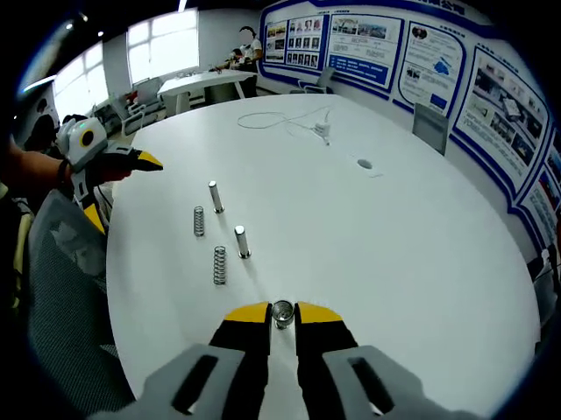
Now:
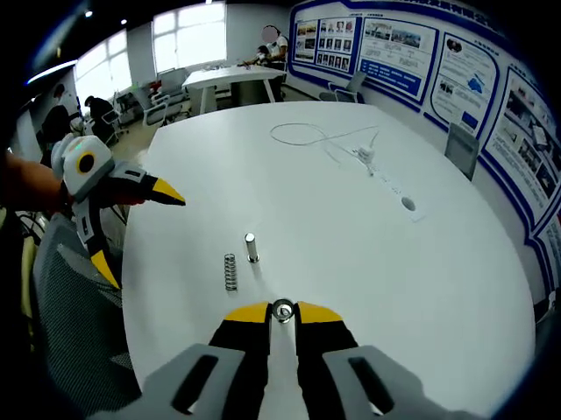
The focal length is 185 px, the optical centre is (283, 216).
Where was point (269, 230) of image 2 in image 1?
[234, 188]
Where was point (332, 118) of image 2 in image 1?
[295, 106]
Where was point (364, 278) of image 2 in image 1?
[321, 218]
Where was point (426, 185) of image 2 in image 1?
[385, 151]
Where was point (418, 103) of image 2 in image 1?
[386, 91]
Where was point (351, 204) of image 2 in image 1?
[308, 165]
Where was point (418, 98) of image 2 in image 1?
[386, 86]
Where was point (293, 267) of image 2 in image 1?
[254, 212]
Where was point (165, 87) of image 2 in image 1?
[140, 98]
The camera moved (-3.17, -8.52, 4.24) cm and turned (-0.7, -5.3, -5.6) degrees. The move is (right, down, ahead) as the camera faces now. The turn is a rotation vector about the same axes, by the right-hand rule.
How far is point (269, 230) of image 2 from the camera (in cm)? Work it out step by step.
Same point in image 1: (234, 188)
Lens distortion: small
Corrected for the turn = (234, 188) rotated by (0.7, 5.3, 5.6) degrees = (255, 182)
Disparity in y = 182 − 230 = -48 px
Pixels from centre = 182 − 216 = -34 px
Depth = (focal length × move down − pixels from centre × move ahead) ÷ disparity = (185 × (-8.52) − (-34) × 4.24) ÷ (-48) = (-1576.2 − (-144.16)) ÷ (-48) = -1432.04 ÷ (-48) = 29.8 cm
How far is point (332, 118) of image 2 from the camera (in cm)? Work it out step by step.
Same point in image 1: (295, 106)
Lens distortion: too large to triangulate
Depth ≈ 63.1 cm
